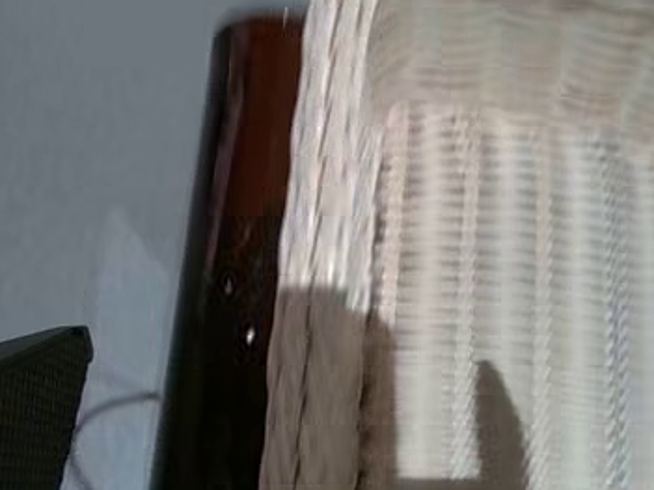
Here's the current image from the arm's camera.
**Question:** Please report the distance between the lens and point (487, 88).
**Answer:** 23.7 cm

**Question:** How far is the dark brown bar seen at (215, 390) located from point (545, 25)?
**Answer:** 14.5 cm

**Question:** Can you tell if point (550, 138) is closer to the camera than point (459, 476)?
**Answer:** no

**Question:** Checking: how far is point (403, 399) from my camera right now?
**Answer:** 21.7 cm

